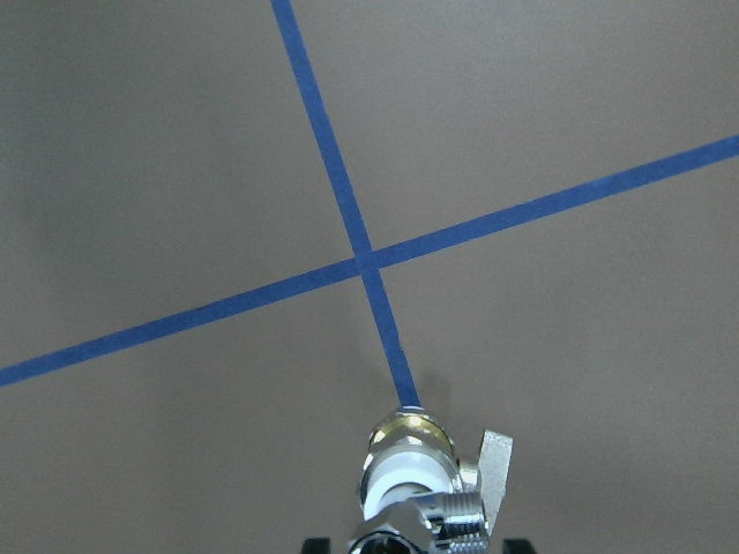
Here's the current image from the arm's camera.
further back: the pipe located at (456, 522) or the crossing located at (365, 262)	The crossing.
d_depth(the spot at pixel (621, 197), the lever located at (497, 459))	5.5 cm.
camera-to-spot at pixel (377, 70) distance	29.3 cm.
the spot at pixel (159, 465) camera depth	30.2 cm.
spatial distance the lever located at (497, 459) to the spot at pixel (326, 413)	10.3 cm.
d(the crossing located at (365, 262), the pipe located at (456, 522))	15.2 cm.
